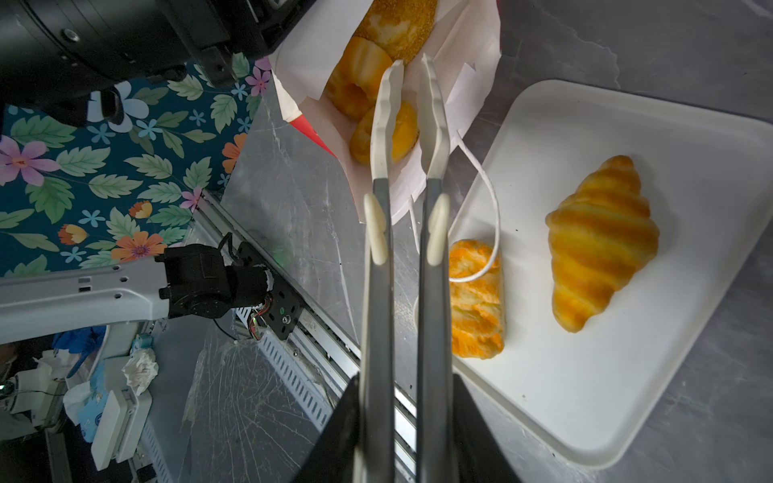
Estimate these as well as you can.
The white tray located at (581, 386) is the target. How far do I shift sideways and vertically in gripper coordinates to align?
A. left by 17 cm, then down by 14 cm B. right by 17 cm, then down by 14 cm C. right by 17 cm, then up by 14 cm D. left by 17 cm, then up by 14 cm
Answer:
B
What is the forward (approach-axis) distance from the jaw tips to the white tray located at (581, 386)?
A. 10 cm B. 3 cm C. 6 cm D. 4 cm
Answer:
A
